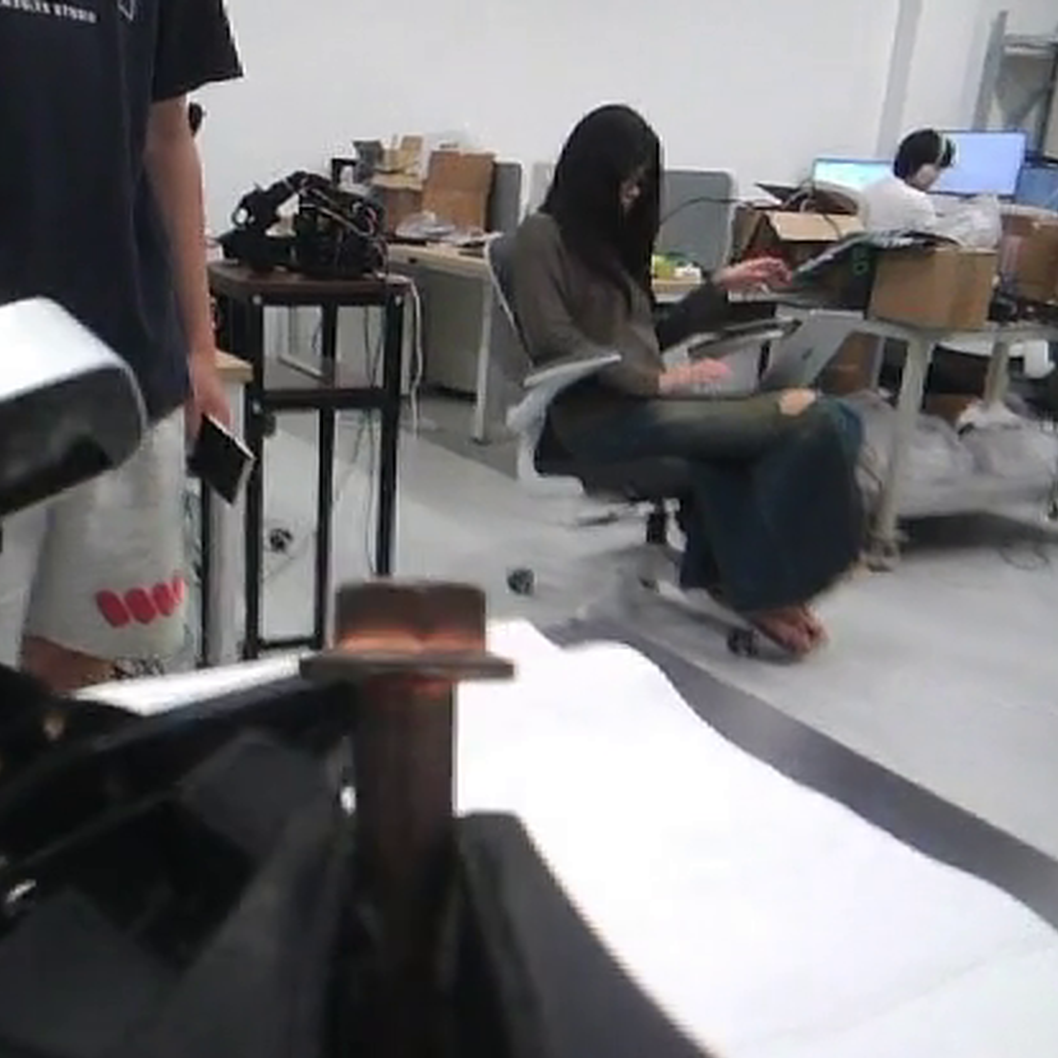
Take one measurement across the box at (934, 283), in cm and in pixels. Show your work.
True size ~ 19.9 cm
Edge pixels: (929, 326), (938, 250)
Size in pixels = sqrt((938 - 929)**2 + (326 - 250)**2) = 77 px
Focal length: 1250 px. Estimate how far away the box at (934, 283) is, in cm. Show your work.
Depth = focal length * true size / size in pixels = 1250 * 19.9 / 77 = 323.1 cm
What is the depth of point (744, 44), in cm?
542.7
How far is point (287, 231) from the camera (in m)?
2.140
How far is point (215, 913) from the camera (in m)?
0.190
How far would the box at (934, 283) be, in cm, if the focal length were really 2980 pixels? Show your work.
Depth = focal length * true size / size in pixels = 2980 * 19.9 / 77 = 770.2 cm
